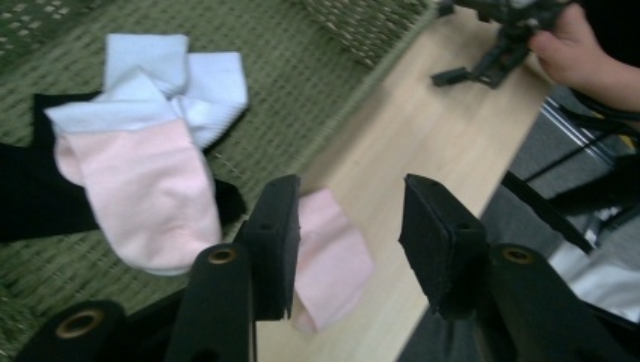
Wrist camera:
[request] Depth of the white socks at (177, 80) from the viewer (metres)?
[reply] 0.294 m
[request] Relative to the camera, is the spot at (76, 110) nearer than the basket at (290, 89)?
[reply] Yes
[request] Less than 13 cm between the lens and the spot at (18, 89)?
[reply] No
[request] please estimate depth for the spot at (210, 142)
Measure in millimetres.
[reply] 299 mm
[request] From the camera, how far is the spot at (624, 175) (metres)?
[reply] 0.530 m
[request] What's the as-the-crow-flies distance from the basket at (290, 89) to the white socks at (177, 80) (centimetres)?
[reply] 11.0 cm
